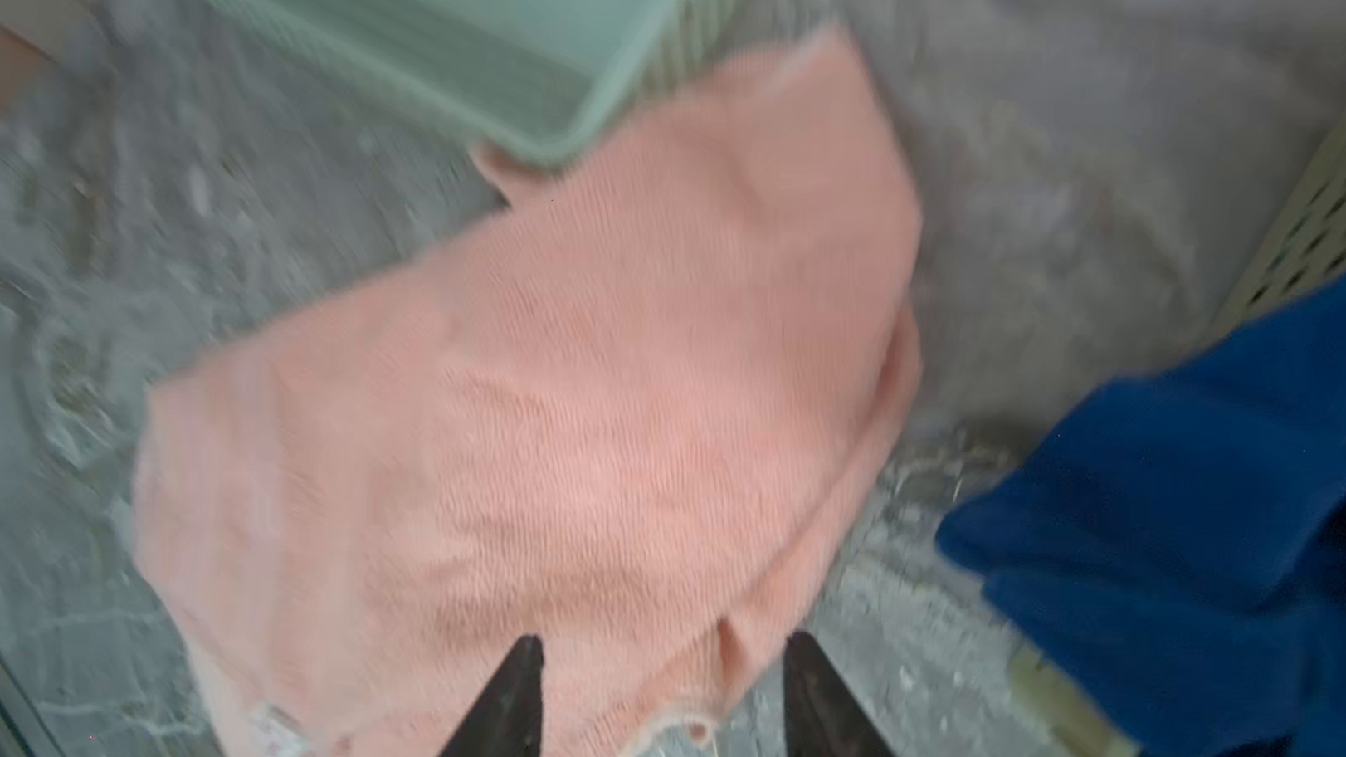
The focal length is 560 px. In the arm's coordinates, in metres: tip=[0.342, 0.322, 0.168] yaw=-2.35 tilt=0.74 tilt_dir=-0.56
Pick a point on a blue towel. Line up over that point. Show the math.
Blue towel: pixel (1195, 547)
Where the gripper would land: (722, 576)
Gap right in the image ≈ 0.131 m
Gap up in the image ≈ 0.013 m
Image right, in the arm's axes = (cos(yaw), sin(yaw)) = (cos(-2.35), sin(-2.35)) = (-0.703, -0.711)
Image up, in the arm's axes = (-sin(yaw), cos(yaw)) = (0.711, -0.703)
Move = gap right × image right + gap up × image up = 0.131 × (-0.703, -0.711) + 0.013 × (0.711, -0.703) = (-0.083, -0.102) m
New position = tip + move = (0.342, 0.322) + (-0.083, -0.102) = (0.259, 0.220) m
Distance to move = √((-0.083)² + (-0.102)²) = 0.132 m
Lined up already (within 0.02 m)? 0.132 ≥ 0.02, so no
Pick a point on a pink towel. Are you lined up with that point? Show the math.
Pink towel: pixel (570, 436)
Where the gripper would land: (722, 576)
Gap right in the image ≈ -0.053 m
Gap up in the image ≈ 0.048 m
Image right, in the arm's axes = (cos(yaw), sin(yaw)) = (cos(-2.35), sin(-2.35)) = (-0.703, -0.711)
Image up, in the arm's axes = (-sin(yaw), cos(yaw)) = (0.711, -0.703)
Move = gap right × image right + gap up × image up = -0.053 × (-0.703, -0.711) + 0.048 × (0.711, -0.703) = (0.071, 0.004) m
New position = tip + move = (0.342, 0.322) + (0.071, 0.004) = (0.413, 0.326) m
Distance to move = √(0.071² + 0.004²) = 0.071 m
Lined up (within 0.02 m)? 0.071 ≥ 0.02, so no
